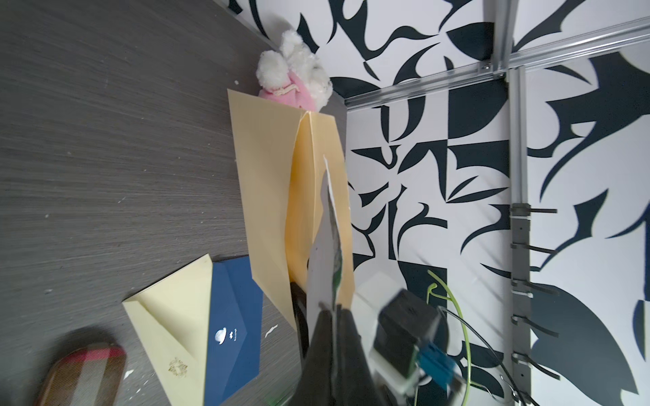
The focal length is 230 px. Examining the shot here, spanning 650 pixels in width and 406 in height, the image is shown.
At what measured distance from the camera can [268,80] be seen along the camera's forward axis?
339 mm

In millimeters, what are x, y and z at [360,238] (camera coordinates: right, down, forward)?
(97, 134, 756)

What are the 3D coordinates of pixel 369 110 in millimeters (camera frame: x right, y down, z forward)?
(128, -268, 764)

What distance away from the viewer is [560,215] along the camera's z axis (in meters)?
0.497

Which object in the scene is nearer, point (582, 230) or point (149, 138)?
point (149, 138)

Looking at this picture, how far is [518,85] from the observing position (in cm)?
53.0

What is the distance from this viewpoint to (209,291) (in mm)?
358

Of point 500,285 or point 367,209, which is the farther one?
point 367,209

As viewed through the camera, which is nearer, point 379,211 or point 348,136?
point 379,211

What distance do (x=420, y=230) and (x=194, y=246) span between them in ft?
1.833

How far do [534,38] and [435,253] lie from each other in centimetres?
50.8

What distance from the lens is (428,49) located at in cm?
53.1

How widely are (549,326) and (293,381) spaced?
22.89 inches

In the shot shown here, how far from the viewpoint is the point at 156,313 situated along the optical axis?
0.991 feet

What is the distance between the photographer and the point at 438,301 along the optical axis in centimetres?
61.5

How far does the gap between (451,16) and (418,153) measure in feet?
1.025

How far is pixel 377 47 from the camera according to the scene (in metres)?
0.527
